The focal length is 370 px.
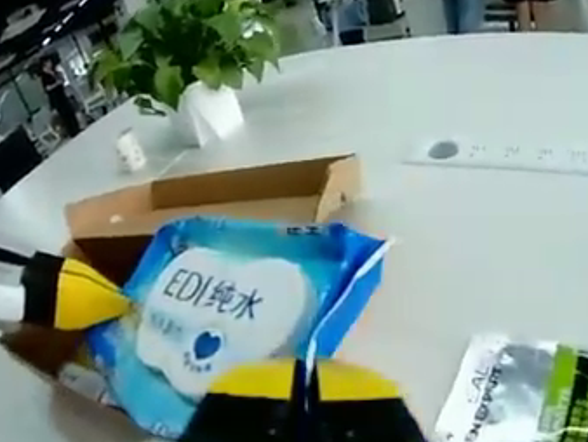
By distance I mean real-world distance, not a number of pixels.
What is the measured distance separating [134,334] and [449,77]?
641 millimetres

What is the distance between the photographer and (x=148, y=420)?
0.136 metres

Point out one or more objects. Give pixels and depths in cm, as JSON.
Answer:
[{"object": "green-and-silver packet", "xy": [566, 418], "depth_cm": 15.2}, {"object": "potted plant", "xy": [192, 53], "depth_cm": 55.6}]

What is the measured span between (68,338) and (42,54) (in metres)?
6.267

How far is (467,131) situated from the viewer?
0.435 m

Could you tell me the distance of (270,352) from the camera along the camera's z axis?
127mm

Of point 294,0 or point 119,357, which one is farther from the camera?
point 294,0

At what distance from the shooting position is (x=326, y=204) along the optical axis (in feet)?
0.838

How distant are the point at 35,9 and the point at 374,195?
634.7cm

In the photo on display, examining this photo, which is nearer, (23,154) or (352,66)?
(352,66)

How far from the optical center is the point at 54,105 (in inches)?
169.46

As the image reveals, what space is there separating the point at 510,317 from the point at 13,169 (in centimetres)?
284.4

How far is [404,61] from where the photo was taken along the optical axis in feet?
2.404

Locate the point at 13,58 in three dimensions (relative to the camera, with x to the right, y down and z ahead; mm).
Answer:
(-4497, -2428, 4115)

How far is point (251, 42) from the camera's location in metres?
0.570

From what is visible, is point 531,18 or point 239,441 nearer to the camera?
point 239,441

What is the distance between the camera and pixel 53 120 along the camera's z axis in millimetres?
4257

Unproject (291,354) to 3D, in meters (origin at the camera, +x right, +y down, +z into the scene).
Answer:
(-0.001, 0.047, 0.124)
